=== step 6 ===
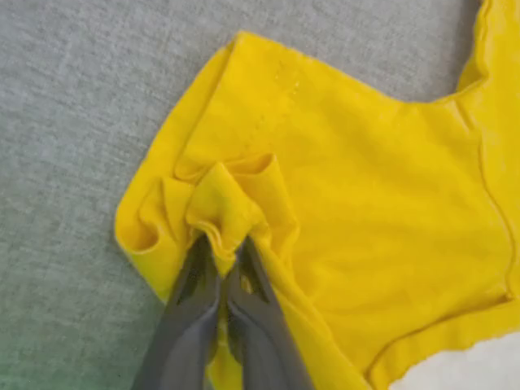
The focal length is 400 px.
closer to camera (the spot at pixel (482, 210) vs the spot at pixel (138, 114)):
The spot at pixel (138, 114).
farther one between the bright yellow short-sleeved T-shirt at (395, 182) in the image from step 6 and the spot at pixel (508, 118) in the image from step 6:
The spot at pixel (508, 118) in the image from step 6.
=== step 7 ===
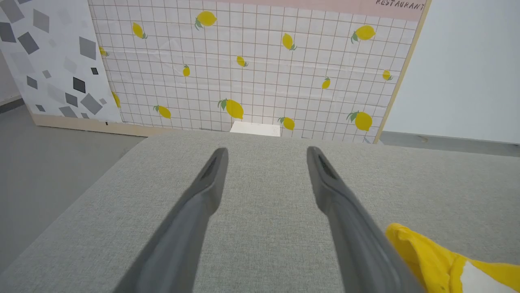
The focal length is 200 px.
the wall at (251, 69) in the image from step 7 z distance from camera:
32.3 in.
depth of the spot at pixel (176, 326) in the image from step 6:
2.8 in.
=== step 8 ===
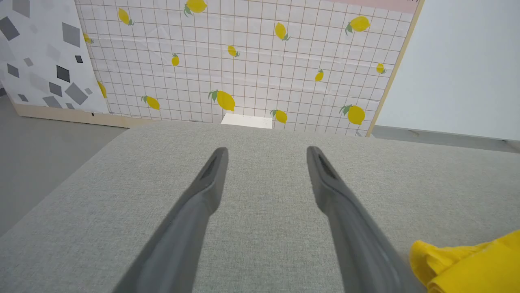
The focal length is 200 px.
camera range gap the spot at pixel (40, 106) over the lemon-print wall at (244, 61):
7.2 in.
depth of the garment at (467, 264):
6.1 in.
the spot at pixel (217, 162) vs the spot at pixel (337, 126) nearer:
The spot at pixel (217, 162).
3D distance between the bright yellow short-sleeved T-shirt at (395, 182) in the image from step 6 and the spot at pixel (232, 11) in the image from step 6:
2.4 in.
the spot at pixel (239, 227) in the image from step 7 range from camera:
8.9 in.
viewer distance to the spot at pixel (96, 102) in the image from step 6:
3.3 in.
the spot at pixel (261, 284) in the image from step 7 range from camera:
6.9 in.
